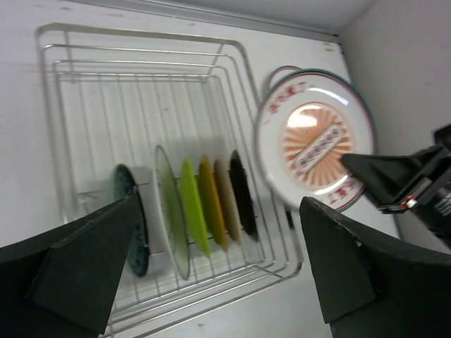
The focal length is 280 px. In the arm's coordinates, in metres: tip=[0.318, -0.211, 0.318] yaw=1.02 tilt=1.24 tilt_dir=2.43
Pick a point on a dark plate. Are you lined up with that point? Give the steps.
Dark plate: at (238, 179)
Going straight down, the gripper lands at: (157, 232)
Gap right in the picture ≈ 0.112 m
Gap up in the picture ≈ 0.082 m
Picture right, in the arm's axes = (cos(yaw), sin(yaw)) = (cos(1.02), sin(1.02)) = (0.523, 0.852)
Picture up, in the arm's axes = (-sin(yaw), cos(yaw)) = (-0.852, 0.523)
Move = gap right · picture right + gap up · picture up = 0.112 · (0.523, 0.852) + 0.082 · (-0.852, 0.523) = (-0.011, 0.138) m
Target = tip + move = (0.318, -0.211) + (-0.011, 0.138) = (0.307, -0.073) m
Length of the move = √((-0.011)² + 0.138²) = 0.138 m
Lined up (within 0.02 m)? 0.138 ≥ 0.02, so no
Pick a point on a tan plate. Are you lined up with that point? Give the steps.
Tan plate: at (229, 207)
Going straight down, the gripper lands at: (157, 232)
Gap right in the picture ≈ 0.091 m
Gap up in the picture ≈ 0.037 m
Picture right, in the arm's axes = (cos(yaw), sin(yaw)) = (cos(1.02), sin(1.02)) = (0.523, 0.852)
Picture up, in the arm's axes = (-sin(yaw), cos(yaw)) = (-0.852, 0.523)
Move = gap right · picture right + gap up · picture up = 0.091 · (0.523, 0.852) + 0.037 · (-0.852, 0.523) = (0.016, 0.097) m
Target = tip + move = (0.318, -0.211) + (0.016, 0.097) = (0.334, -0.114) m
Length of the move = √(0.016² + 0.097²) = 0.098 m
Lined up (within 0.02 m)? 0.098 ≥ 0.02, so no
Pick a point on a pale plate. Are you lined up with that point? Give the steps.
Pale plate: at (313, 120)
Going straight down, the gripper lands at: (157, 232)
Gap right in the picture ≈ 0.171 m
Gap up in the picture ≈ 0.139 m
Picture right, in the arm's axes = (cos(yaw), sin(yaw)) = (cos(1.02), sin(1.02)) = (0.523, 0.852)
Picture up, in the arm's axes = (-sin(yaw), cos(yaw)) = (-0.852, 0.523)
Move = gap right · picture right + gap up · picture up = 0.171 · (0.523, 0.852) + 0.139 · (-0.852, 0.523) = (-0.029, 0.218) m
Target = tip + move = (0.318, -0.211) + (-0.029, 0.218) = (0.289, 0.007) m
Length of the move = √((-0.029)² + 0.218²) = 0.220 m
Lined up (within 0.02 m)? 0.220 ≥ 0.02, so no
